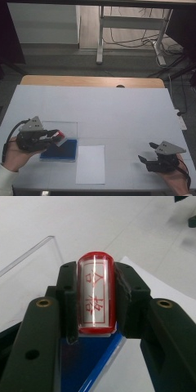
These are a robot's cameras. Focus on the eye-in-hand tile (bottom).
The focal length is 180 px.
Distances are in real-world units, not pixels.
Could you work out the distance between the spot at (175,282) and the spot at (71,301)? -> Roughly 25.4 cm.
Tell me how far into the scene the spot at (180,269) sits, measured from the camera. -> Looks like 31.5 cm.
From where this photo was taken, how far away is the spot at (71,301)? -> Depth: 8.3 cm.
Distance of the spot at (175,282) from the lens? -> Somewhere near 29.6 cm.
